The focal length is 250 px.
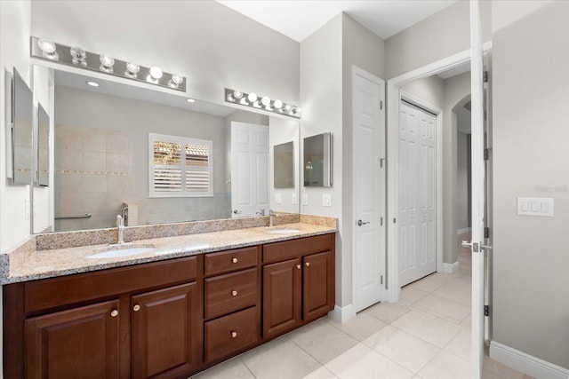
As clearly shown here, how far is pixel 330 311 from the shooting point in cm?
243

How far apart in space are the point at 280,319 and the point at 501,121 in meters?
2.21

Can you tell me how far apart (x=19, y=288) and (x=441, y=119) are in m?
4.58

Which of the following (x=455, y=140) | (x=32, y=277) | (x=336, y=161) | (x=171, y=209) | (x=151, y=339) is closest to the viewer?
(x=32, y=277)

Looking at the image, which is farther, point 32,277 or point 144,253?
point 144,253

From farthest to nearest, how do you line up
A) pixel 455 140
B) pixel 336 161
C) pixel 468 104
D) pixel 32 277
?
pixel 468 104 > pixel 455 140 > pixel 336 161 > pixel 32 277

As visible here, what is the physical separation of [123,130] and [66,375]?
4.80 feet

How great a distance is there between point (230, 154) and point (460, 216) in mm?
6522

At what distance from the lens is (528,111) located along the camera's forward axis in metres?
1.69

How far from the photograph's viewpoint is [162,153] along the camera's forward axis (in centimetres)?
197

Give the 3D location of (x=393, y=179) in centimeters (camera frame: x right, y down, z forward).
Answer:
(119, -11, 274)

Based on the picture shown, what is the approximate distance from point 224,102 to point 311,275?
1749 mm

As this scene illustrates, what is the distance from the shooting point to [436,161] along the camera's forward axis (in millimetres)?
3730

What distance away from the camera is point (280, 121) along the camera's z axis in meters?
2.73

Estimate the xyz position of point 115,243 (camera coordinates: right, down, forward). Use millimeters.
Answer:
(-1168, 374, 1737)

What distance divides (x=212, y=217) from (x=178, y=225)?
29 cm

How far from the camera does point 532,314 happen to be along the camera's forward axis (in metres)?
1.67

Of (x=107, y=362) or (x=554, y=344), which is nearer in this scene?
(x=107, y=362)

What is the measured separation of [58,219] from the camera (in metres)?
1.62

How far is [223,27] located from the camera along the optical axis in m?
2.30

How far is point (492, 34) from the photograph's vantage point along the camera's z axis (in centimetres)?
184

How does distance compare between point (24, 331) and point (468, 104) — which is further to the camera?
point (468, 104)

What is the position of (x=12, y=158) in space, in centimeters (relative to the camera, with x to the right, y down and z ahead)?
(-135, -15, 124)
